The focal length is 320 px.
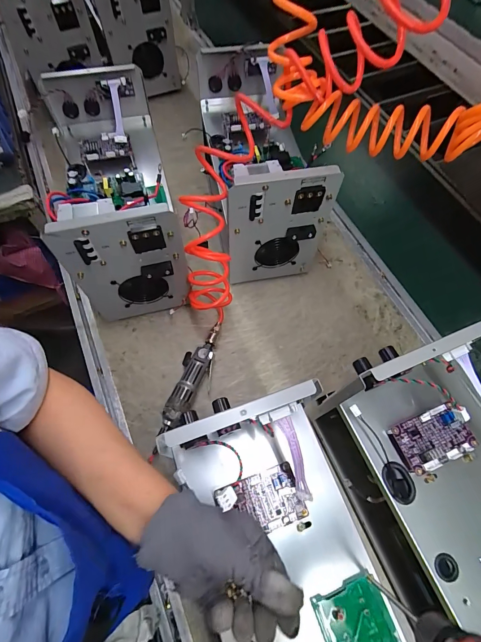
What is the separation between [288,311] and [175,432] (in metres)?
0.438

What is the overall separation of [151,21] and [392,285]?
35.00 inches

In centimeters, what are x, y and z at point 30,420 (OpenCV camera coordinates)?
(-19.5, 9.3, 29.8)

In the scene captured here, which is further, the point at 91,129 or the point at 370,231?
the point at 370,231

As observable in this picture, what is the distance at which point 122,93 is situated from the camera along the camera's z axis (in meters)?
0.604

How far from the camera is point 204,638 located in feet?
1.514

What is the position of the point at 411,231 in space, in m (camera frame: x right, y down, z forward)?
(0.450, -0.236, 0.847)

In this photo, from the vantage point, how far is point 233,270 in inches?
25.88

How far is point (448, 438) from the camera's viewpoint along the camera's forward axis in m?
0.402

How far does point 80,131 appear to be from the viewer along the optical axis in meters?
0.657

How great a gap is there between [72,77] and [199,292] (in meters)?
0.436

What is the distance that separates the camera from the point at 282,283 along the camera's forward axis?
2.361 feet

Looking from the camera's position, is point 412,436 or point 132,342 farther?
point 132,342

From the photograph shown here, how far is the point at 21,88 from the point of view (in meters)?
1.122

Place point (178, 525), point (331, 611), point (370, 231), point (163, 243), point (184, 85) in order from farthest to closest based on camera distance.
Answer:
point (184, 85) > point (370, 231) > point (163, 243) > point (331, 611) > point (178, 525)

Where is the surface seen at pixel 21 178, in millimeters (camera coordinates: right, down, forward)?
(-550, -357, 806)

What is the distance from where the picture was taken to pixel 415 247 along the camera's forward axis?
2.806 feet

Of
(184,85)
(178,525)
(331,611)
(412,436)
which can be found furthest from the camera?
(184,85)

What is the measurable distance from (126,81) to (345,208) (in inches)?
21.37

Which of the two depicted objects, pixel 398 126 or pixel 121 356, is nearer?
pixel 398 126

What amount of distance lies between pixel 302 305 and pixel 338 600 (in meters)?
0.493

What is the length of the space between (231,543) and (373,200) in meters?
0.817

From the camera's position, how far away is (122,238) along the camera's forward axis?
0.459 metres
